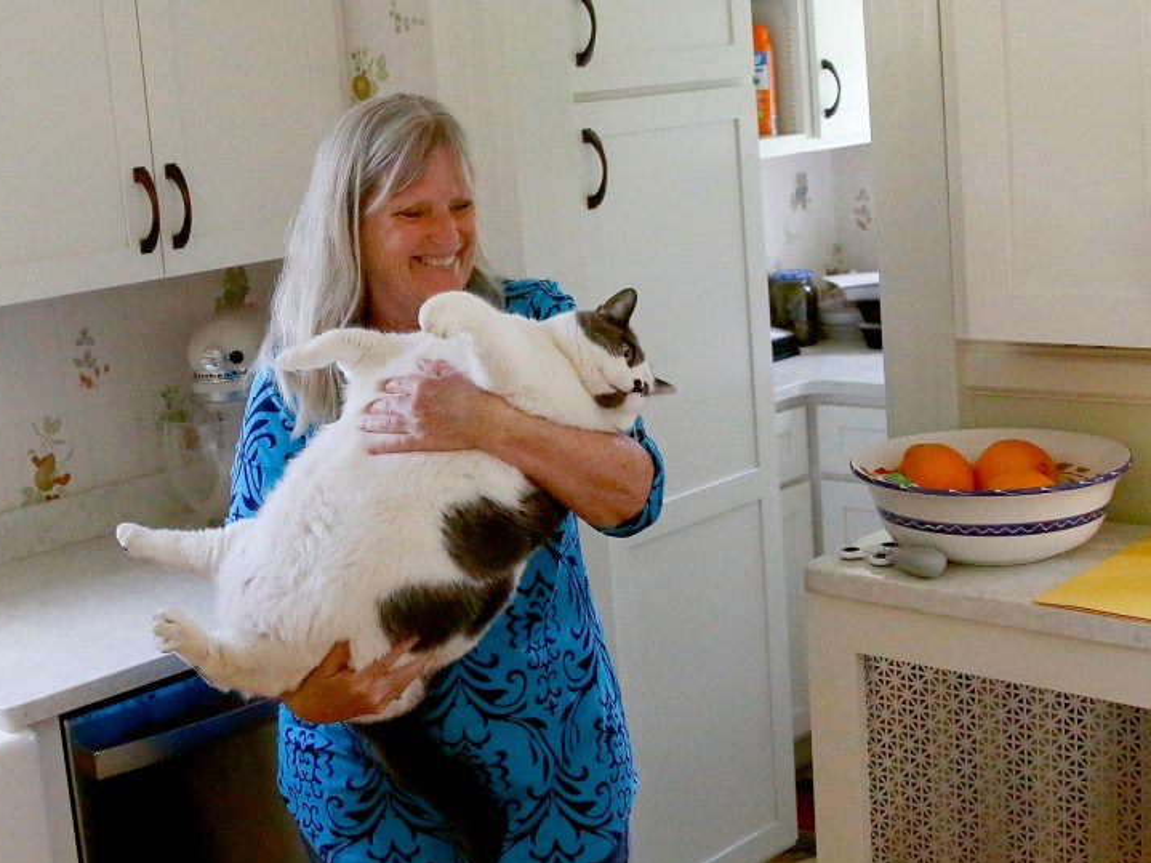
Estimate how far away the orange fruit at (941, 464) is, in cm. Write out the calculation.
Endpoints: (897, 469), (974, 476)
True size ≈ 9.4 cm
Size in the image = √((974 − 897)² + (476 − 469)²) = 77 px
Focal length ≈ 1540 px
Depth = focal length × true size / size in the image = 1540 × 9.4 / 77 = 188.0 cm
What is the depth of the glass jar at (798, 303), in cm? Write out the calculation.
Endpoints: (793, 271), (801, 346)
True size ≈ 19.3 cm
Size in the image = √((801 − 793)² + (346 − 271)²) = 75 px
Depth = focal length × true size / size in the image = 1540 × 19.3 / 75 = 396.3 cm
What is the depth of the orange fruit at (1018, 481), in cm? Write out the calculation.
Endpoints: (981, 485), (1055, 481)
True size ≈ 8.8 cm
Size in the image = √((1055 − 981)² + (485 − 481)²) = 74 px
Depth = focal length × true size / size in the image = 1540 × 8.8 / 74 = 183.1 cm
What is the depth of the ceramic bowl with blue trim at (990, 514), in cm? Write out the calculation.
Endpoints: (849, 468), (1129, 468)
True size ≈ 33.6 cm
Size in the image = 1129 − 849 = 280 px
Depth = focal length × true size / size in the image = 1540 × 33.6 / 280 = 184.8 cm
